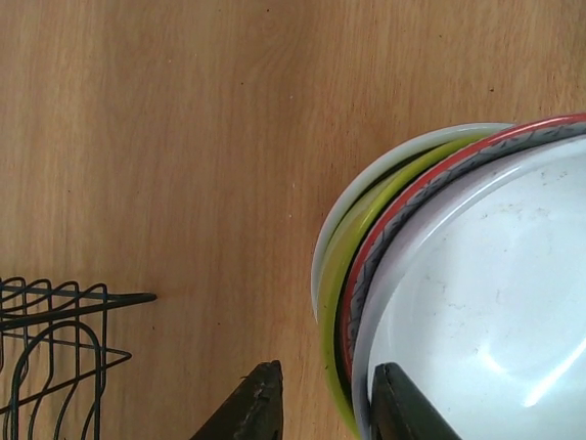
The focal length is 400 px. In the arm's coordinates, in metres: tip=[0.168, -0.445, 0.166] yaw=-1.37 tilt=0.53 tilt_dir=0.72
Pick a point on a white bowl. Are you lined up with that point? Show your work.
White bowl: at (507, 301)
Where the gripper would land: (340, 368)
Error right in the picture ~ 0.047 m
Error up in the picture ~ 0.016 m
Picture right, in the arm's axes = (cos(yaw), sin(yaw)) = (cos(-1.37), sin(-1.37)) = (0.199, -0.980)
Picture up, in the arm's axes = (-sin(yaw), cos(yaw)) = (0.980, 0.199)
Move = error right * picture right + error up * picture up = 0.047 * (0.199, -0.980) + 0.016 * (0.980, 0.199) = (0.025, -0.043) m
Target = tip + move = (0.168, -0.445) + (0.025, -0.043) = (0.193, -0.488) m
Distance to move = sqrt(0.025**2 + (-0.043)**2) = 0.050 m
Lined up (within 0.02 m)? 0.050 >= 0.02, so no
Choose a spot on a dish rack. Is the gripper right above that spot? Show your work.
Dish rack: at (57, 357)
Where the gripper would land: (340, 368)
Error right in the picture ~ -0.274 m
Error up in the picture ~ -0.061 m (measured in the arm's xy plane; from this camera angle, the point appears above the landing spot)
Picture right, in the arm's axes = (cos(yaw), sin(yaw)) = (cos(-1.37), sin(-1.37)) = (0.199, -0.980)
Picture up, in the arm's axes = (-sin(yaw), cos(yaw)) = (0.980, 0.199)
Move = error right * picture right + error up * picture up = -0.274 * (0.199, -0.980) + (-0.061) * (0.980, 0.199) = (-0.114, 0.256) m
Target = tip + move = (0.168, -0.445) + (-0.114, 0.256) = (0.054, -0.189) m
Distance to move = sqrt((-0.114)**2 + 0.256**2) = 0.280 m
Lined up (within 0.02 m)? 0.280 >= 0.02, so no
